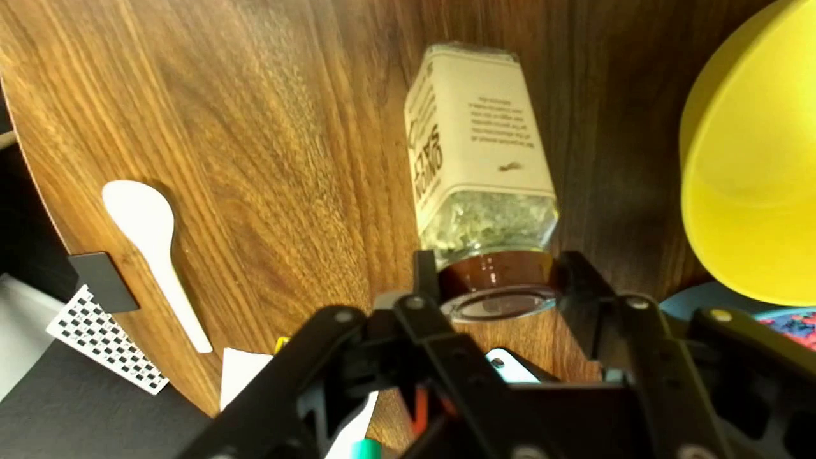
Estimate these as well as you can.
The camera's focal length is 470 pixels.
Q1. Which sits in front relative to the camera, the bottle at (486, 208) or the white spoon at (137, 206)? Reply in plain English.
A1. Comparing the bottle at (486, 208) and the white spoon at (137, 206), the smaller distance from the camera belongs to the bottle.

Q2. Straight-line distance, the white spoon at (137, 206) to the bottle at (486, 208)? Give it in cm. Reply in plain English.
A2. The Euclidean distance from the white spoon at (137, 206) to the bottle at (486, 208) measures 22.6 centimeters.

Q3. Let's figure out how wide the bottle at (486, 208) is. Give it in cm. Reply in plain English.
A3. Measured across, the bottle at (486, 208) comes to 5.1 centimeters.

